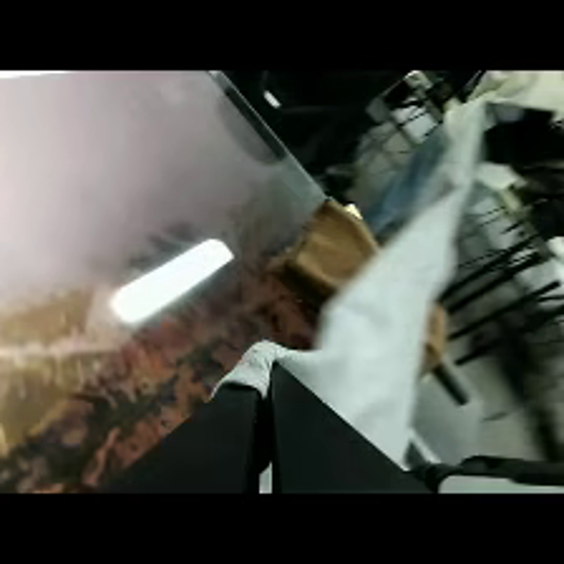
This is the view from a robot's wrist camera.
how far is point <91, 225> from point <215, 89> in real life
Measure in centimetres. Approx. 54.9 centimetres
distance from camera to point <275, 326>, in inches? Approx. 35.9 inches
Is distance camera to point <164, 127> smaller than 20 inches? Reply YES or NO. NO
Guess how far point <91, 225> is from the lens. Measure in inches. Approx. 29.7 inches
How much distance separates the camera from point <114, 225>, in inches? Approx. 30.8 inches
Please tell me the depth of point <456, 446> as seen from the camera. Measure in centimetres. Approx. 117.1 centimetres
